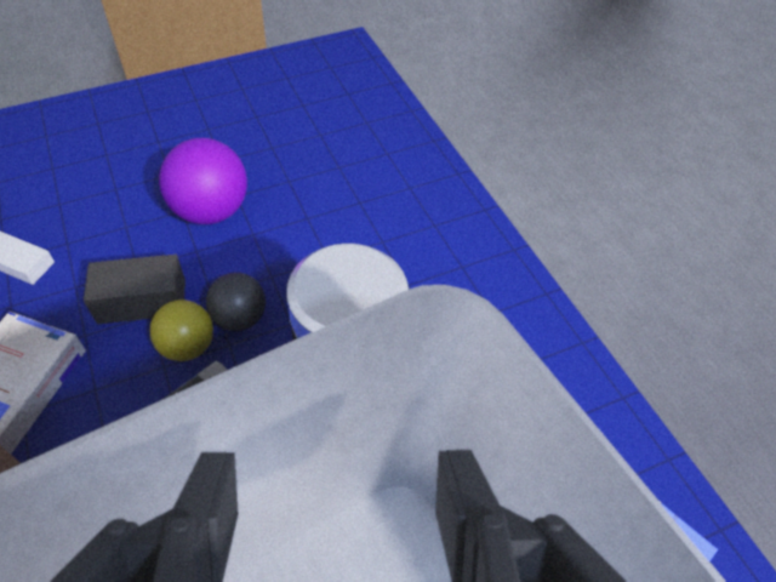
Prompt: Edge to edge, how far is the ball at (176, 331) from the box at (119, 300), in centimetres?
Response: 0.7 cm

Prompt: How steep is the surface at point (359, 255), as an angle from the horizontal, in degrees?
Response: 0°

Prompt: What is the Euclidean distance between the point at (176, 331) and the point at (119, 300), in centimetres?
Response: 6.0 cm

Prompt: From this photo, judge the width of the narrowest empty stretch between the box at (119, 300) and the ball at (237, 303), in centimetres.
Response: 2.1 cm

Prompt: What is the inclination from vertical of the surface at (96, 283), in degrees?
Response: 90°

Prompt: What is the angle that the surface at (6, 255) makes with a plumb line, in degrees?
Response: 90°

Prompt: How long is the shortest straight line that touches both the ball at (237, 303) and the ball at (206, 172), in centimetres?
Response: 6.0 cm

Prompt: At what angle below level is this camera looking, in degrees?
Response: 54°

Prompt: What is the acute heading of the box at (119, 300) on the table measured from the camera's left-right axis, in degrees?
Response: 10°

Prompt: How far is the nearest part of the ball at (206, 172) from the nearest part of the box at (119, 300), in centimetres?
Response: 4.0 cm

